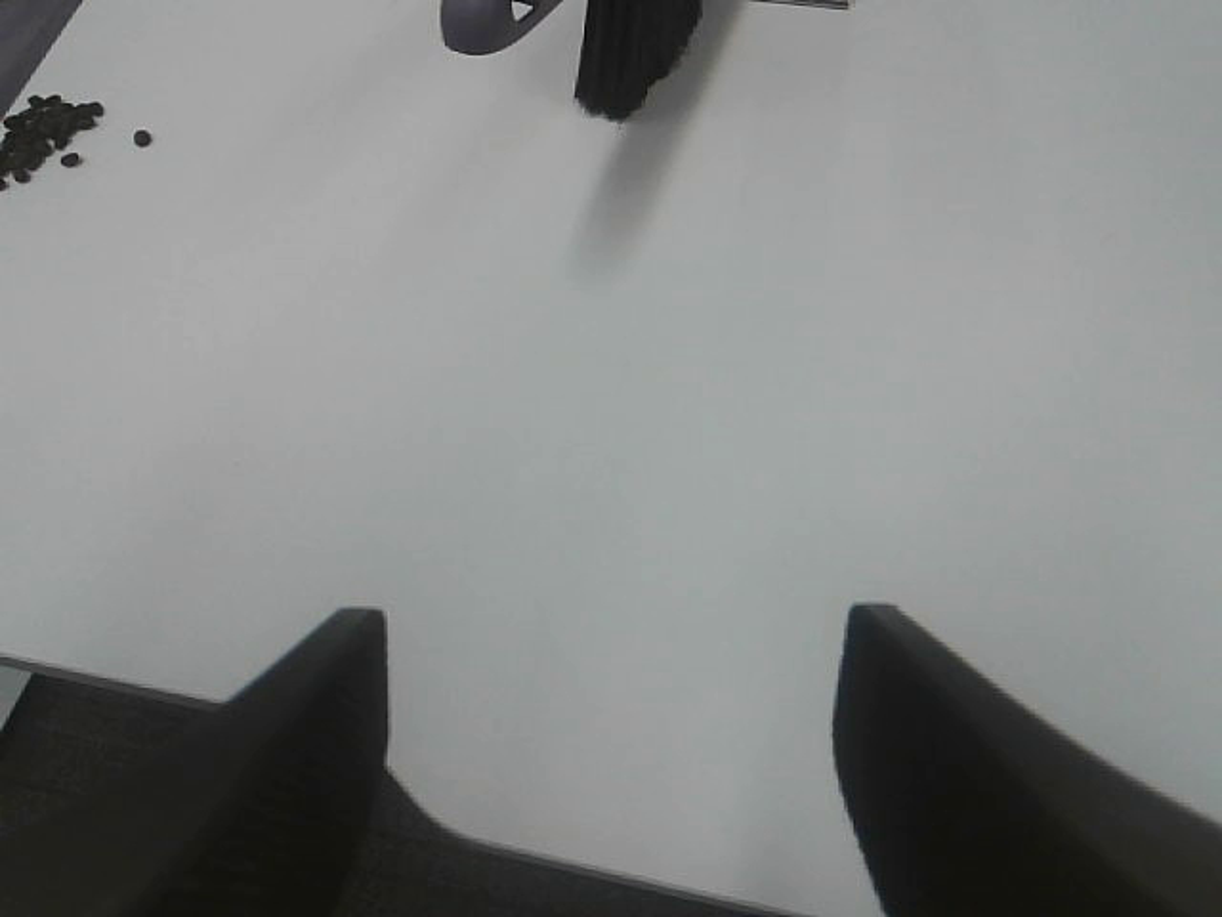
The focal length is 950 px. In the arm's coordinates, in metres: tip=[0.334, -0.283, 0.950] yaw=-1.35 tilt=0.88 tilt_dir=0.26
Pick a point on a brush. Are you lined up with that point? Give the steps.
Brush: at (623, 44)
Where the gripper would land if it went straight down: (629, 858)
Error right in the picture ≈ 0.004 m
Error up in the picture ≈ 0.380 m
Picture right, in the arm's axes = (cos(yaw), sin(yaw)) = (cos(-1.35), sin(-1.35)) = (0.219, -0.976)
Picture up, in the arm's axes = (-sin(yaw), cos(yaw)) = (0.976, 0.219)
Move = error right * picture right + error up * picture up = 0.004 * (0.219, -0.976) + 0.380 * (0.976, 0.219) = (0.372, 0.079) m
New position = tip + move = (0.334, -0.283) + (0.372, 0.079) = (0.706, -0.204) m
Length of the move = sqrt(0.372^2 + 0.079^2) = 0.380 m
Lined up (within 0.02 m)? 0.380 >= 0.02, so no
